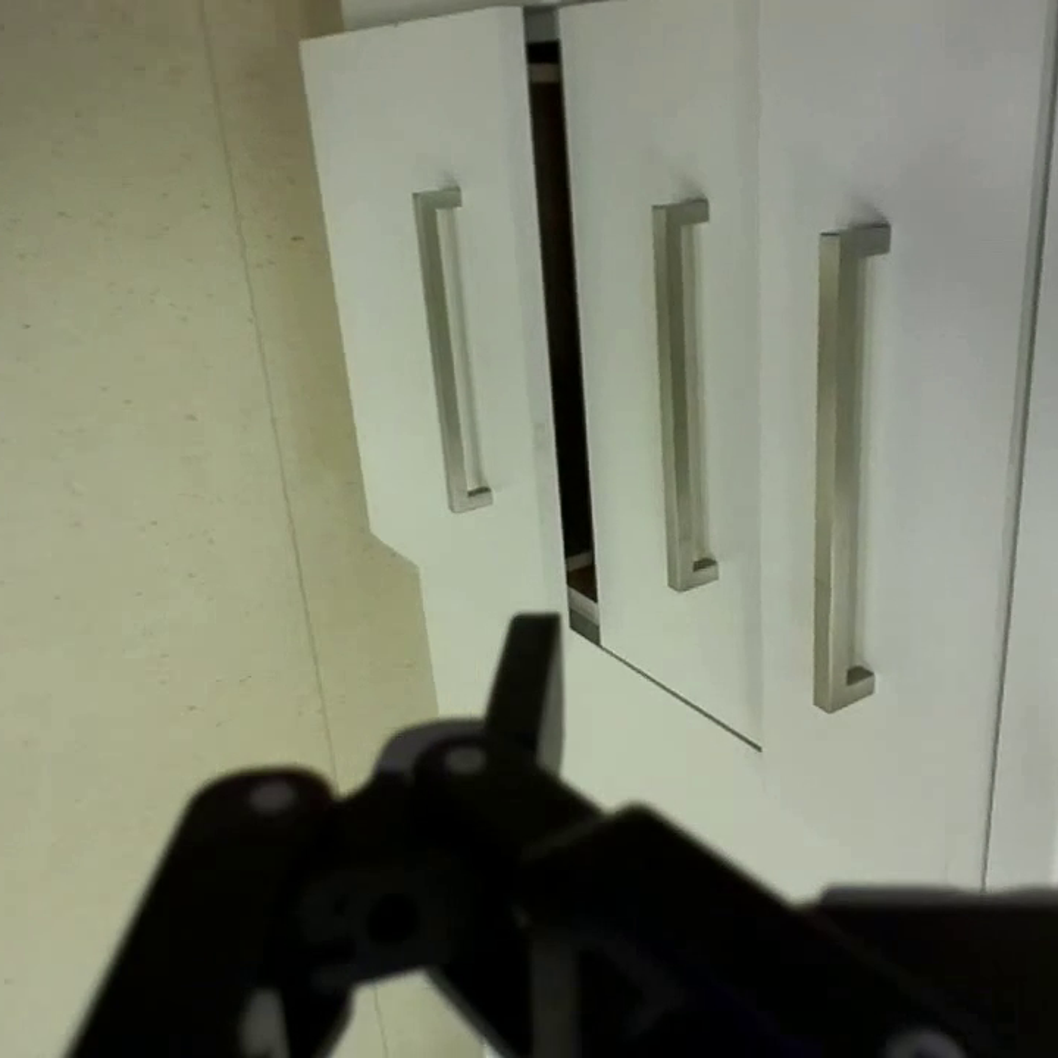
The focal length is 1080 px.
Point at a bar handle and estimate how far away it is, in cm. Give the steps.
Position in the image: (838, 470)
Edge pixels: (842, 709), (854, 226)
Size in the image = sqrt((854 - 842)**2 + (709 - 226)**2) = 483 px
Actual size ~ 23.9 cm
Depth = focal length * actual size / size in the image = 1080 * 23.9 / 483 = 53.4 cm
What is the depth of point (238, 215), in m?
1.09
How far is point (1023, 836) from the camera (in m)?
0.50
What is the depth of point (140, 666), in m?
1.15
